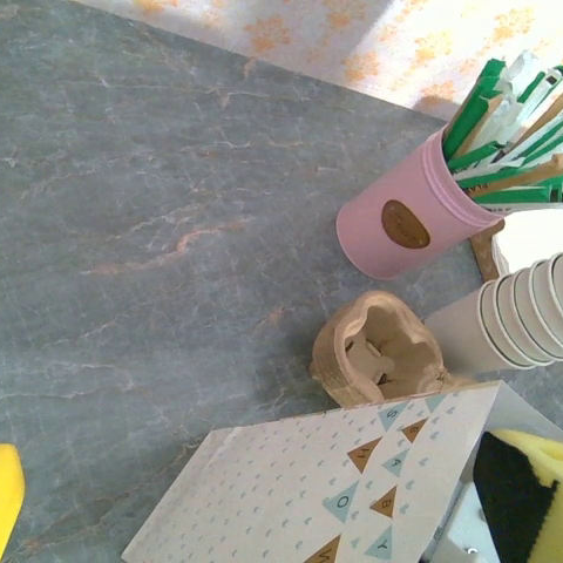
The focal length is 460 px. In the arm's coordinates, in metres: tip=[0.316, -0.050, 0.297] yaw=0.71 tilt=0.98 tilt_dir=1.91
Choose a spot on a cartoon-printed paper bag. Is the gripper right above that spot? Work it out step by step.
Cartoon-printed paper bag: at (348, 486)
Spot straight below the gripper: (63, 485)
Offset right in the picture ≈ 0.073 m
Offset up in the picture ≈ -0.005 m
Picture right, in the arm's axes = (cos(yaw), sin(yaw)) = (cos(0.71), sin(0.71)) = (0.758, 0.652)
Picture up, in the arm's axes = (-sin(yaw), cos(yaw)) = (-0.652, 0.758)
Move = offset right · picture right + offset up · picture up = 0.073 · (0.758, 0.652) + (-0.005) · (-0.652, 0.758) = (0.059, 0.044) m
Target = tip + move = (0.316, -0.050) + (0.059, 0.044) = (0.375, -0.006) m
Distance to move = √(0.059² + 0.044²) = 0.074 m
Lined up (within 0.02 m)? 0.074 ≥ 0.02, so no
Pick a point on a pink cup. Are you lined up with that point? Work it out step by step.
Pink cup: at (414, 214)
Spot straight below the gripper: (63, 485)
Offset right in the picture ≈ 0.268 m
Offset up in the picture ≈ 0.235 m
Picture right, in the arm's axes = (cos(yaw), sin(yaw)) = (cos(0.71), sin(0.71)) = (0.758, 0.652)
Picture up, in the arm's axes = (-sin(yaw), cos(yaw)) = (-0.652, 0.758)
Move = offset right · picture right + offset up · picture up = 0.268 · (0.758, 0.652) + 0.235 · (-0.652, 0.758) = (0.050, 0.353) m
Target = tip + move = (0.316, -0.050) + (0.050, 0.353) = (0.366, 0.303) m
Distance to move = √(0.050² + 0.353²) = 0.357 m
Lined up (within 0.02 m)? 0.357 ≥ 0.02, so no
